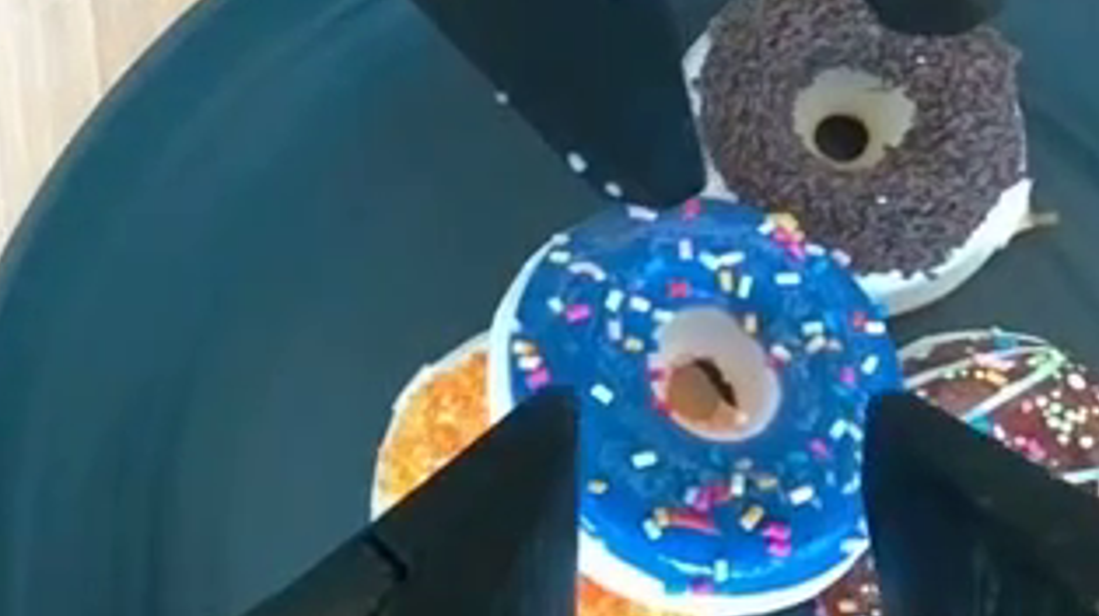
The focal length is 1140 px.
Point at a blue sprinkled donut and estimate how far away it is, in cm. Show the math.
Position in the image: (680, 309)
Endpoints: (647, 599), (724, 204)
Span in pixels = √((724 − 647)² + (599 − 204)²) = 402 px
Real span ≈ 4.5 cm
Distance = focal length × real span / span in pixels = 1140 × 4.5 / 402 = 12.8 cm
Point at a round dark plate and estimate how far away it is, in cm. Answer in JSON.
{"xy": [299, 201], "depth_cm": 16.3}
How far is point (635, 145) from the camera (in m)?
0.076
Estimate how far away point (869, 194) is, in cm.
14.8
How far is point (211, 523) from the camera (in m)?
0.157
